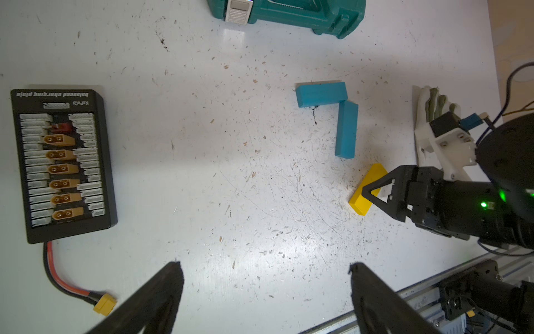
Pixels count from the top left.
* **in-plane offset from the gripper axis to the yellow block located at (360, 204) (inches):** right: 6.4 / down: 4.4
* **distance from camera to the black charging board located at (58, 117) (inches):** 7.8
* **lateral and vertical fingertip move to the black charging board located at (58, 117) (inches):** left: 8.7 / up: 1.6
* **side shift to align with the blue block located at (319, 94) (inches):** right: 3.5
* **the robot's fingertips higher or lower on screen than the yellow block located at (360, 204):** lower
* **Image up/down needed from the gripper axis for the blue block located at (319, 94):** up
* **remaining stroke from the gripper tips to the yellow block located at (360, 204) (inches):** 7.6
